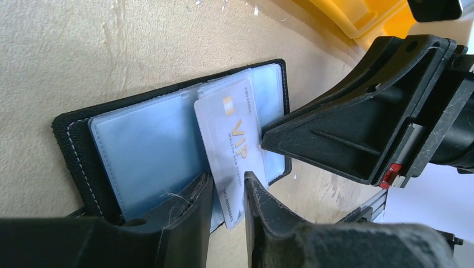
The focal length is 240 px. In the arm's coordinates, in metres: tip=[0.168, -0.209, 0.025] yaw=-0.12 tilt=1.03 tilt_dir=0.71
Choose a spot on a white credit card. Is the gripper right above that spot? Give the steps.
White credit card: at (226, 111)
Going straight down, the gripper lands at: (223, 175)
Offset right in the image: about 0.002 m
Offset up in the image: about 0.040 m
Image right, in the arm's axes = (cos(yaw), sin(yaw)) = (cos(-0.12), sin(-0.12)) = (0.993, -0.120)
Image up, in the arm's axes = (-sin(yaw), cos(yaw)) = (0.120, 0.993)
Move = offset right * image right + offset up * image up = 0.002 * (0.993, -0.120) + 0.040 * (0.120, 0.993) = (0.007, 0.039) m
Target = tip + move = (0.168, -0.209) + (0.007, 0.039) = (0.175, -0.170) m
Length of the move = sqrt(0.007^2 + 0.039^2) = 0.040 m
Lined up (within 0.02 m)? 0.040 >= 0.02, so no
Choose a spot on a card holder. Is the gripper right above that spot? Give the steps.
Card holder: at (70, 123)
Going straight down, the gripper lands at: (223, 175)
Offset right in the image: about -0.076 m
Offset up in the image: about 0.037 m
Image right, in the arm's axes = (cos(yaw), sin(yaw)) = (cos(-0.12), sin(-0.12)) = (0.993, -0.120)
Image up, in the arm's axes = (-sin(yaw), cos(yaw)) = (0.120, 0.993)
Move = offset right * image right + offset up * image up = -0.076 * (0.993, -0.120) + 0.037 * (0.120, 0.993) = (-0.071, 0.046) m
Target = tip + move = (0.168, -0.209) + (-0.071, 0.046) = (0.097, -0.163) m
Length of the move = sqrt((-0.071)^2 + 0.046^2) = 0.085 m
Lined up (within 0.02 m)? 0.085 >= 0.02, so no
